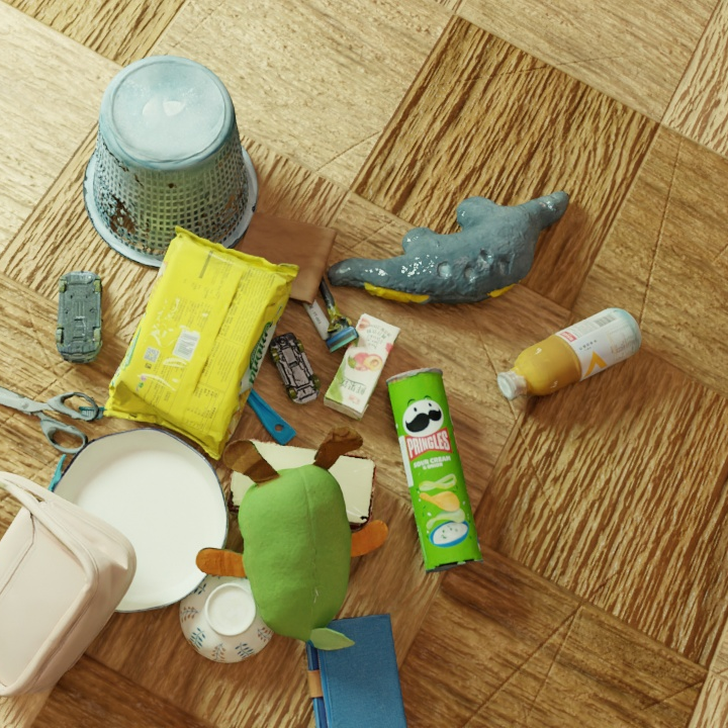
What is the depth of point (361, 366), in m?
1.125
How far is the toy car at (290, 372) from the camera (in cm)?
114.3
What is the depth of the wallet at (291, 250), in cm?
117.5
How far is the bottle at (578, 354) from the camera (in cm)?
116.9
